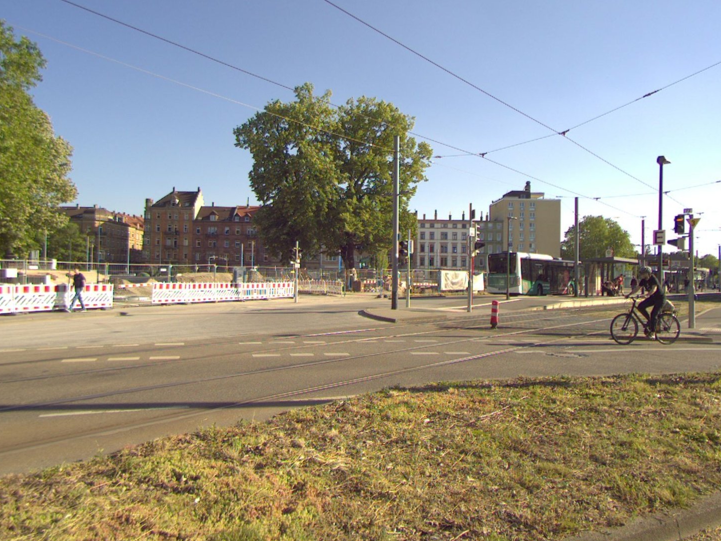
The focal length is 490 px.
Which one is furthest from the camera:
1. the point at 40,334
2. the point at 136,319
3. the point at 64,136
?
the point at 64,136

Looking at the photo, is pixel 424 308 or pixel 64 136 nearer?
pixel 424 308

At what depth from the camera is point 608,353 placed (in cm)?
966

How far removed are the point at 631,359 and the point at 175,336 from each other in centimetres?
897

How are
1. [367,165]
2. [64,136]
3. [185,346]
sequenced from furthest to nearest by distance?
1. [367,165]
2. [64,136]
3. [185,346]

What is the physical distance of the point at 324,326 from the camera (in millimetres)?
13428

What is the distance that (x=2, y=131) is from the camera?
81.5ft

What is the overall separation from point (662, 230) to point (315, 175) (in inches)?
1651

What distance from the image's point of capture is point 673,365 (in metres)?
8.16

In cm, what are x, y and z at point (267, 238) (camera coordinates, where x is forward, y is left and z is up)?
(5200, 990, 329)

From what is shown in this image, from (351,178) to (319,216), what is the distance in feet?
23.7

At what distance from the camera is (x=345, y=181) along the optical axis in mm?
59783

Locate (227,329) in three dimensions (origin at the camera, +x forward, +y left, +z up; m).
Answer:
(12.37, 3.38, -1.42)

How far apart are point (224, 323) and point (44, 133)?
31266 mm

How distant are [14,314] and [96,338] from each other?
26.4 ft

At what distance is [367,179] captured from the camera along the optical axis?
179 ft

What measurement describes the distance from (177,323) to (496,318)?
10.5 m

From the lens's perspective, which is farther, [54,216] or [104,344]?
[54,216]

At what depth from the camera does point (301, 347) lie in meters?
9.56

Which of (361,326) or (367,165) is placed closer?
(361,326)

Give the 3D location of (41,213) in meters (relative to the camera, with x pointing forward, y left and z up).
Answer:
(36.43, 24.39, 4.17)

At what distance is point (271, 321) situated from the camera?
1469 cm

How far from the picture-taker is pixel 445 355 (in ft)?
30.1
